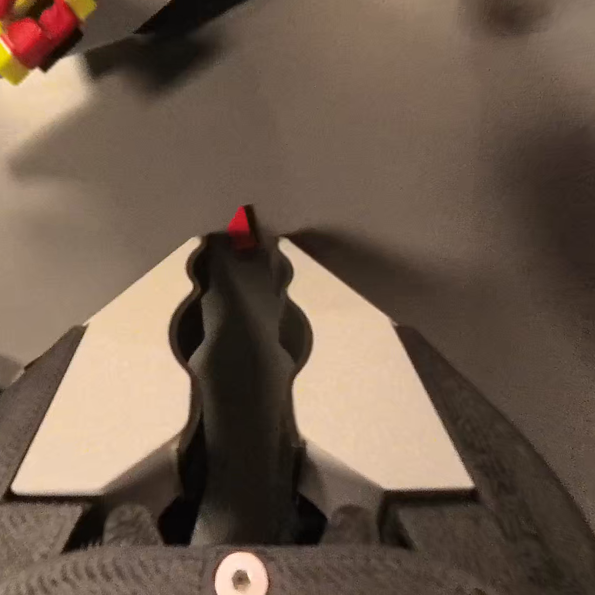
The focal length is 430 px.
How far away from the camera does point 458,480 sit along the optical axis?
6.9cm

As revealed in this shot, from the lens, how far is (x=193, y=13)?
17.2cm

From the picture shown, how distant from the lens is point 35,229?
0.474 feet

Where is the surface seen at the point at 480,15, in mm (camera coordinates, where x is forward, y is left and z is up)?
(187, -73, 117)

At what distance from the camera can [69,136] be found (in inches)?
6.04

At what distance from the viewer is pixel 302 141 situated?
0.166 metres

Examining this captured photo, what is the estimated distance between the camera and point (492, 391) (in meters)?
0.154

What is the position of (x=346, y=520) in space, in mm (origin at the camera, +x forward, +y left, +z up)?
(62, -6, -30)

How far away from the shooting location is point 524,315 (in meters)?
0.162

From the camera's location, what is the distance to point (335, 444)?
0.237 ft

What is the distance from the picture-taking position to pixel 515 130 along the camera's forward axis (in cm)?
17.8

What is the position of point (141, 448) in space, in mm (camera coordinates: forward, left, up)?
(67, 26, -24)
